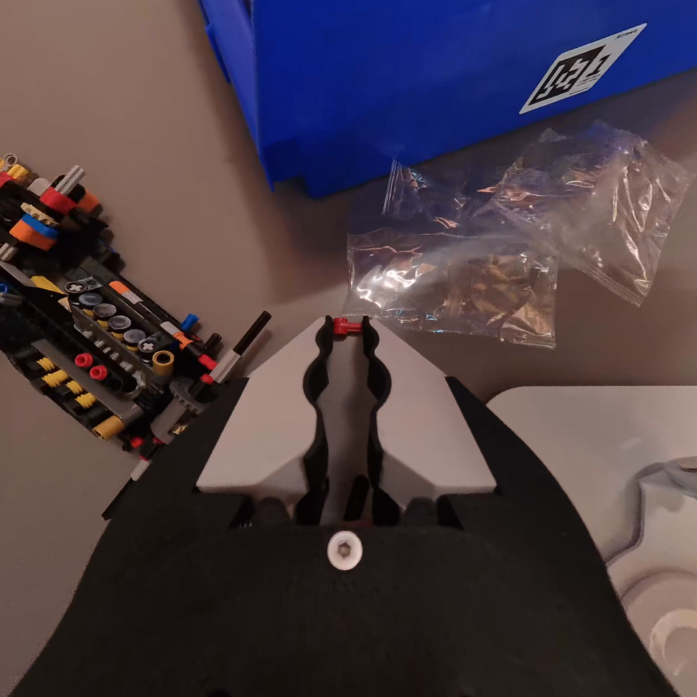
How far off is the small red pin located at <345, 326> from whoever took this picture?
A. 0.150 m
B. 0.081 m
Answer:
A.
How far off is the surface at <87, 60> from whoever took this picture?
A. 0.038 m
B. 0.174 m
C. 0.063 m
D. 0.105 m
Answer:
B.
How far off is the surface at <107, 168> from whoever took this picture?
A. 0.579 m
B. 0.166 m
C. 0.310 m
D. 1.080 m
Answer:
B.
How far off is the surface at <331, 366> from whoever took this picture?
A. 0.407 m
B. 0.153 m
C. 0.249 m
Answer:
B.
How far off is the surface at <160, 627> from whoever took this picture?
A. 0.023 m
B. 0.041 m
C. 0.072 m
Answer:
B.
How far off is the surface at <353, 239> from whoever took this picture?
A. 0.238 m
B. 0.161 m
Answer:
B.
